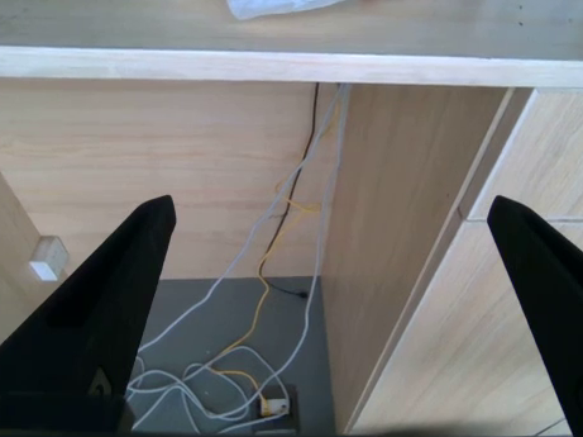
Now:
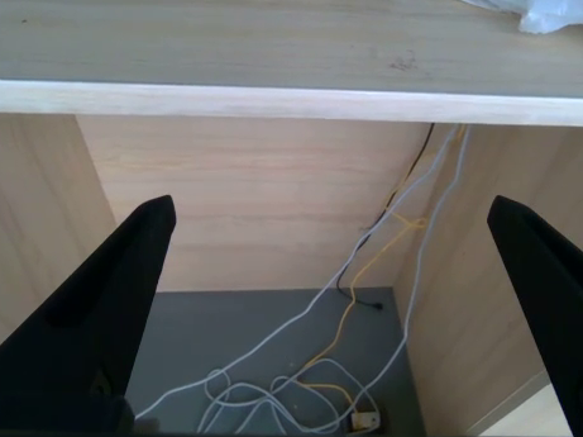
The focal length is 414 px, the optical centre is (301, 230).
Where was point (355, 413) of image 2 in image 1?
[264, 399]
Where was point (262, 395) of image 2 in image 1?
[172, 382]
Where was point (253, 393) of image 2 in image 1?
[165, 379]
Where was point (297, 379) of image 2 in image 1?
[211, 366]
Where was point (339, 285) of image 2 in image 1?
[261, 274]
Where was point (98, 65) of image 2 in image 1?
out of view
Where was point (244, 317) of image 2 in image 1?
[167, 304]
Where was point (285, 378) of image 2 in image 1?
[199, 365]
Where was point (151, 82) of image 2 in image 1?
out of view
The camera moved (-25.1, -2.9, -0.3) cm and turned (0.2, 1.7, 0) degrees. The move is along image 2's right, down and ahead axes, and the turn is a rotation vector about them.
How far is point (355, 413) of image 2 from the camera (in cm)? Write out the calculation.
In image 1: (264, 399)
Lens distortion: small
Without the rotation = (264, 399) rotated by (-0.2, -1.7, 0) degrees = (252, 401)
Disparity in x = 252 - 355 = -103 px
Pixels from centre = 252 - 301 = -49 px
Depth = (focal length · move right - pixels from centre · move ahead) / disparity = (414 · (-25.1) - (-49) · (-0.3)) / (-103) = (-10391.4 - 14.7) / (-103) = -10406.1 / (-103) = 101.0 cm
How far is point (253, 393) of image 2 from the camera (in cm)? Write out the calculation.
In image 1: (165, 379)
Lens distortion: small
Without the rotation = (165, 379) rotated by (-0.2, -1.7, 0) degrees = (151, 382)
Disparity in x = 151 - 253 = -102 px
Pixels from centre = 151 - 301 = -150 px
Depth = (focal length · move right - pixels from centre · move ahead) / disparity = (414 · (-25.1) - (-150) · (-0.3)) / (-102) = (-10391.4 - 45) / (-102) = -10436.4 / (-102) = 102.3 cm
